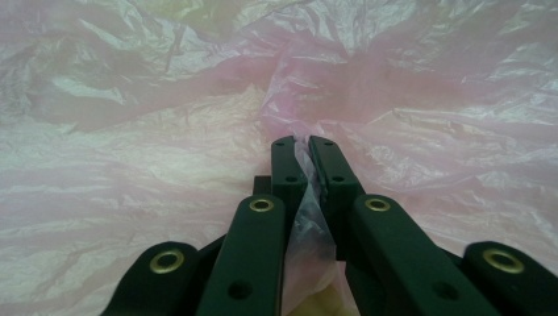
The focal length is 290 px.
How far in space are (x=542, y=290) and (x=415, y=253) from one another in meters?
0.022

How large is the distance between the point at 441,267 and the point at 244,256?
39mm

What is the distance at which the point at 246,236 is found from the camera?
65 millimetres

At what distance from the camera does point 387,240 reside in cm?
6.3

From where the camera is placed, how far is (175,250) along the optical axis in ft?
0.208

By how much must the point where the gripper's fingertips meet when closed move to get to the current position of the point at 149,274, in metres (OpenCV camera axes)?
(-0.036, 0.021, -0.055)

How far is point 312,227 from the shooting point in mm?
85

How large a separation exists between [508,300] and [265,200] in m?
0.055

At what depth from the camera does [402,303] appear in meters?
0.052

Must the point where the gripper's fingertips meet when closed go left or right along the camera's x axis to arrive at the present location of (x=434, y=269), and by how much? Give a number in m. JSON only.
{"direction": "right", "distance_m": 0.020}

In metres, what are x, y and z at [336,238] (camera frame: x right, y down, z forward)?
(0.017, 0.024, 0.086)

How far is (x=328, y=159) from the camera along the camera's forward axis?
9.6 centimetres

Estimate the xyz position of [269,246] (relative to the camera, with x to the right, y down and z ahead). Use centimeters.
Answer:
(-0.2, 1.9, 6.2)

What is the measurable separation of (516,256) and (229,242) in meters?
0.062

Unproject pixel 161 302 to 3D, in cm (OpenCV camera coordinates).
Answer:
(-2.1, 2.6, 5.1)

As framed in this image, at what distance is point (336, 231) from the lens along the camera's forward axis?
8.6cm

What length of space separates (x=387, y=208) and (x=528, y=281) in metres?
0.030

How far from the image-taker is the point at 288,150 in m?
0.108

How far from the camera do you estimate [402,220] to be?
0.228 feet
